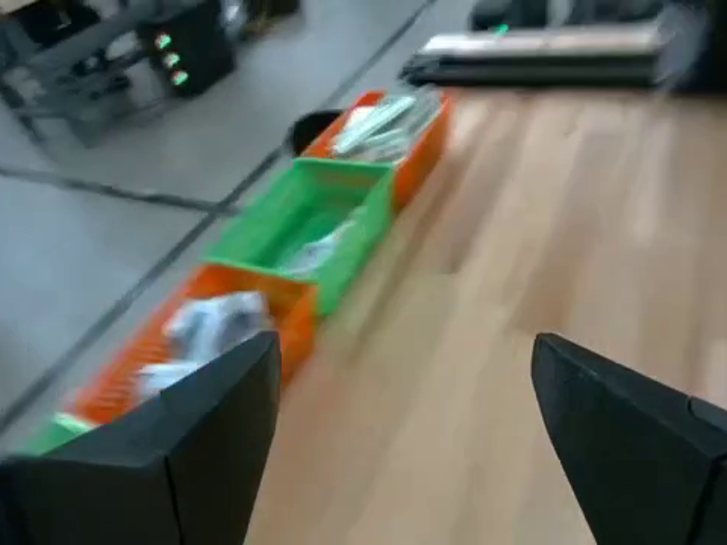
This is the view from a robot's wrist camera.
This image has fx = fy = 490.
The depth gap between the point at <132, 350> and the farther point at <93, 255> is 1810mm.
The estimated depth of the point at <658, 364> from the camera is 310mm.
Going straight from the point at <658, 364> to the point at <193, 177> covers 2452mm.
